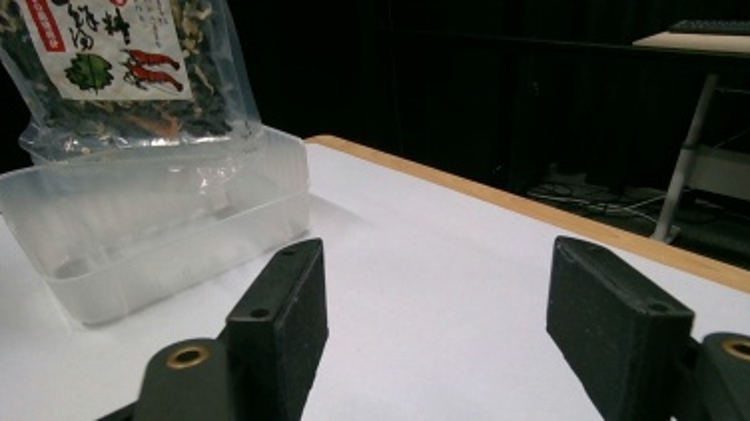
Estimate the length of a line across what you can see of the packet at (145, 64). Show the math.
True size ≈ 17.3 cm
Edge pixels: (15, 82), (241, 52)
Apparent size = √((241 - 15)² + (82 - 52)²) = 228 px
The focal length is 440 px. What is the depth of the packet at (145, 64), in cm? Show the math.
Depth = focal length · true size / apparent size = 440 · 17.3 / 228 = 33.4 cm
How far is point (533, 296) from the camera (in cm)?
35.3
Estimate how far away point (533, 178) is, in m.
1.994
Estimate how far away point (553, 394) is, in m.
0.269
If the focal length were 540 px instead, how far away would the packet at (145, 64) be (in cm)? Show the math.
Depth = focal length · true size / apparent size = 540 · 17.3 / 228 = 41.0 cm
